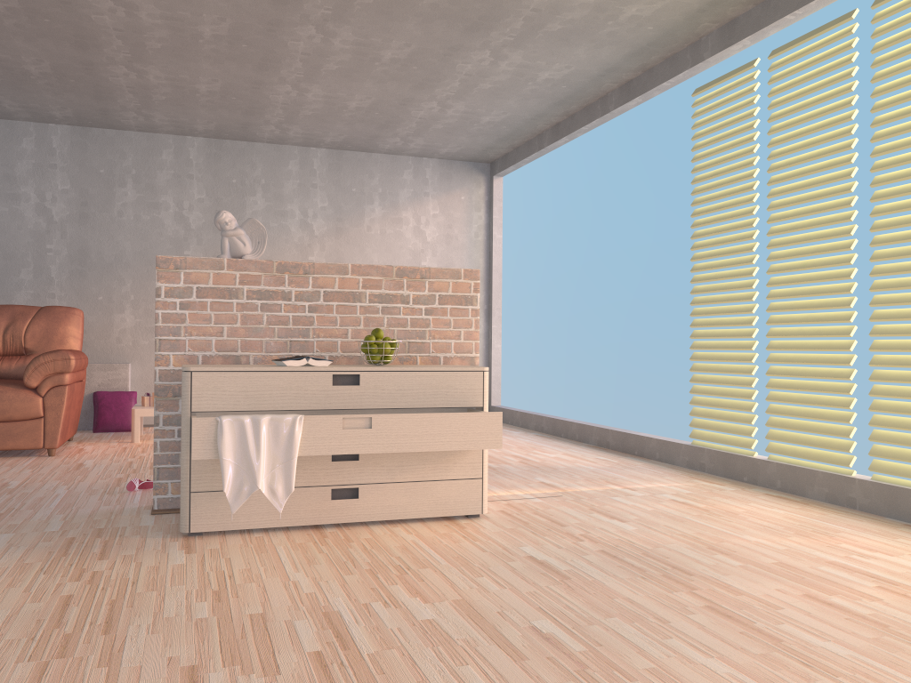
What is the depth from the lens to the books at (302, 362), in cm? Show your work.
Opposite edges: (273, 361), (331, 361)
Real size parallel to the image plane ≈ 23.1 cm
Size in the image = 331 − 273 = 58 px
Focal length ≈ 790 px
Distance = focal length × real size ÷ size in the image = 790 × 23.1 ÷ 58 = 314.6 cm
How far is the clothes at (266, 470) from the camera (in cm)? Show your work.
Opposite edges: (278, 414), (279, 515)
Real size parallel to the image plane ≈ 34.6 cm
Size in the image = √((279 − 278)² + (515 − 414)²) = 101 px
Distance = focal length × real size ÷ size in the image = 790 × 34.6 ÷ 101 = 270.6 cm
